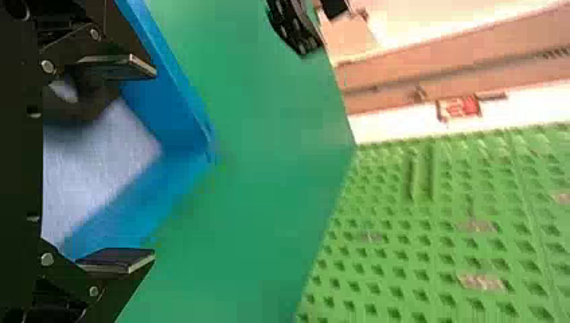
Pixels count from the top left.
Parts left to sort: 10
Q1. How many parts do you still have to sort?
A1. There are 10 parts left to sort.

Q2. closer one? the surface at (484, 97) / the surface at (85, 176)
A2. the surface at (85, 176)

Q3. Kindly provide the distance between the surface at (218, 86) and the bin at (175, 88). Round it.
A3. 21 centimeters

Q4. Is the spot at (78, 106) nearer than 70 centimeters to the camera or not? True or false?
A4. true

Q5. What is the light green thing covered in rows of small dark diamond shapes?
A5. A perforated panel or mat

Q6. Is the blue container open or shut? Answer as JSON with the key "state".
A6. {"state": "open"}

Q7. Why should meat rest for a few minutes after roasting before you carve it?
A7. Resting helps the meat hold on to its juices when it is cut.

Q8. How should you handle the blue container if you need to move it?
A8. Grip it firmly by one of its walls and keep it level so nothing inside spills.

